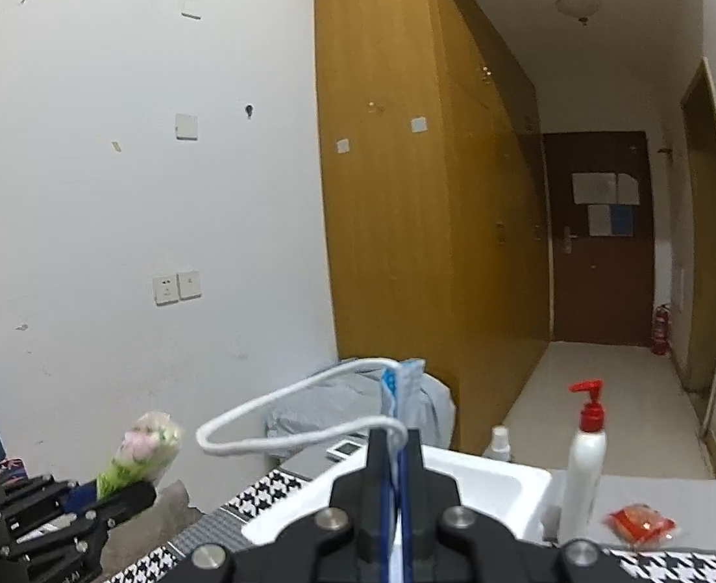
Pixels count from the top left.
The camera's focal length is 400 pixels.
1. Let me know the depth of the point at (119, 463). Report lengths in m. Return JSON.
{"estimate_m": 0.18}
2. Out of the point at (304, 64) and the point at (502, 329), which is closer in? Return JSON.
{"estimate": "point at (304, 64)"}
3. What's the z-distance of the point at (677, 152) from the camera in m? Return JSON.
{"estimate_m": 2.18}
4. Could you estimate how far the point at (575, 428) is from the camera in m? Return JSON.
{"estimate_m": 1.92}
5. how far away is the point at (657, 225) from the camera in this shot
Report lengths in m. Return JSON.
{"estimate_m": 2.82}
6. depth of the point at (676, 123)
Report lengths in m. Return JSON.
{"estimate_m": 2.07}
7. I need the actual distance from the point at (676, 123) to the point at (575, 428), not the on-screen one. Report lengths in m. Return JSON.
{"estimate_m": 2.38}
